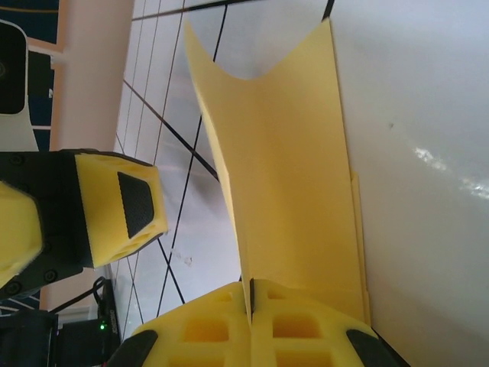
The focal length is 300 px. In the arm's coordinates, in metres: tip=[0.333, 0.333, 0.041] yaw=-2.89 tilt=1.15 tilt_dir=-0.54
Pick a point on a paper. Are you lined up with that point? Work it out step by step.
Paper: pixel (290, 177)
Going straight down, the gripper lands at: (314, 292)
Error right in the image ~ -0.007 m
Error up in the image ~ 0.043 m
Image right, in the arm's axes = (cos(yaw), sin(yaw)) = (cos(-2.89), sin(-2.89)) = (-0.969, -0.249)
Image up, in the arm's axes = (-sin(yaw), cos(yaw)) = (0.249, -0.969)
Move = error right * image right + error up * image up = -0.007 * (-0.969, -0.249) + 0.043 * (0.249, -0.969) = (0.017, -0.040) m
Goal = tip + move = (0.333, 0.333) + (0.017, -0.040) = (0.350, 0.293) m
Distance to move = sqrt(0.017**2 + (-0.040)**2) = 0.043 m
Lined up (within 0.02 m)? 0.043 >= 0.02, so no
